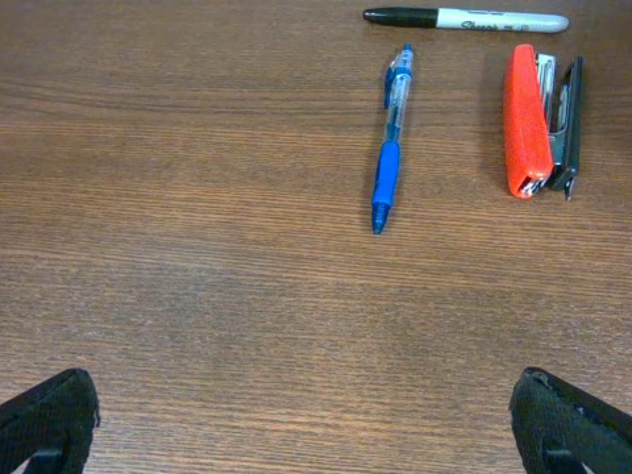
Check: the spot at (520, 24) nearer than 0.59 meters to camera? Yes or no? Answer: yes
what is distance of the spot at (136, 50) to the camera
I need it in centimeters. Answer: The z-distance from the camera to the spot at (136, 50) is 30.5 centimeters.
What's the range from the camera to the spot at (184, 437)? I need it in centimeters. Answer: The distance from the camera to the spot at (184, 437) is 18.6 centimeters.
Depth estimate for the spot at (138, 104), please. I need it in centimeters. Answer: The z-distance from the camera to the spot at (138, 104) is 28.0 centimeters.
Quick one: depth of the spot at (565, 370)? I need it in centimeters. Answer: The distance between the lens and the spot at (565, 370) is 19.3 centimeters.
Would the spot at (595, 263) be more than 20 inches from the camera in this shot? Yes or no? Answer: no
